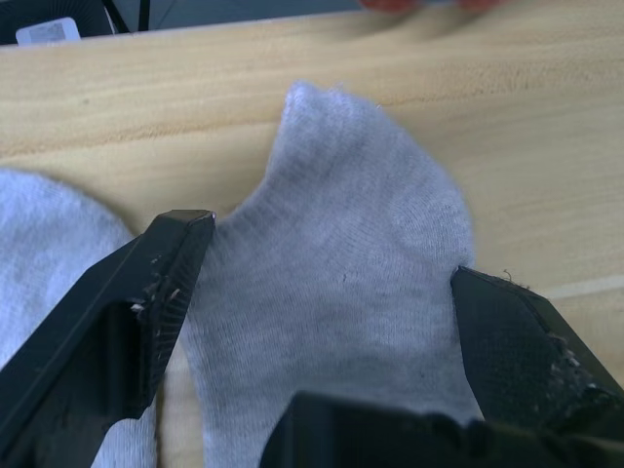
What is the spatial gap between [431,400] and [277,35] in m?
0.121

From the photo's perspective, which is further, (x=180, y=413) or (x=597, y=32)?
(x=597, y=32)

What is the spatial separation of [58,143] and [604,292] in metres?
0.179

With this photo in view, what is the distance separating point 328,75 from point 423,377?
9.8 centimetres

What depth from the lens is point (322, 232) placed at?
0.107m

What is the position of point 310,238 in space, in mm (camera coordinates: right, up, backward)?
(-1, -1, -106)

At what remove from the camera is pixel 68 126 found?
11.9cm

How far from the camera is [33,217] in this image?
0.101 m

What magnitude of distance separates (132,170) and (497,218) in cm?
11.7

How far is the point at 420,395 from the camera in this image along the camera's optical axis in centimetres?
10.2

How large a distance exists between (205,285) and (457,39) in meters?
0.120

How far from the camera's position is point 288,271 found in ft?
0.340

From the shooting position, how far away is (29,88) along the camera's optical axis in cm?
11.9

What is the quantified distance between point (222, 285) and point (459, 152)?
0.287 ft

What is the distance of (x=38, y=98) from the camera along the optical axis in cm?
11.9

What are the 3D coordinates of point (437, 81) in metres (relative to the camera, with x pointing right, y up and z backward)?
(0.043, 0.053, -0.133)

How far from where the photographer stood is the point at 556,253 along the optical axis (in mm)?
125

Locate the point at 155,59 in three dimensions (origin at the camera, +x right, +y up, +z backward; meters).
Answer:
(-0.052, 0.057, -0.125)

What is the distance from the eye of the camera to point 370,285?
10.5cm
